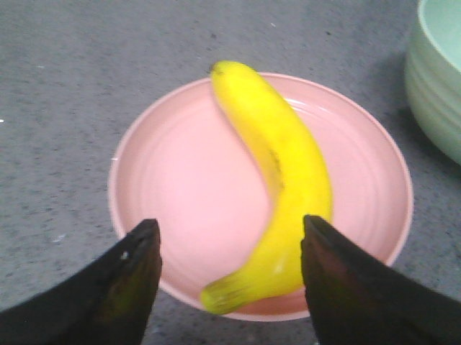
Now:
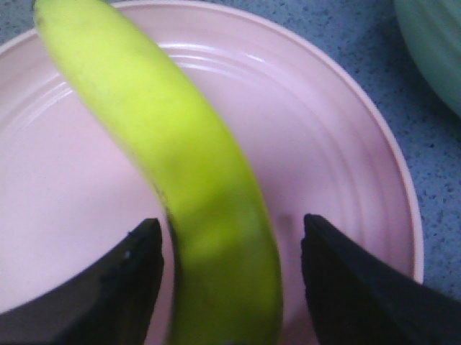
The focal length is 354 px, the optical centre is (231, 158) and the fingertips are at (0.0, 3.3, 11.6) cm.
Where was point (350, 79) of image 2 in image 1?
[385, 131]
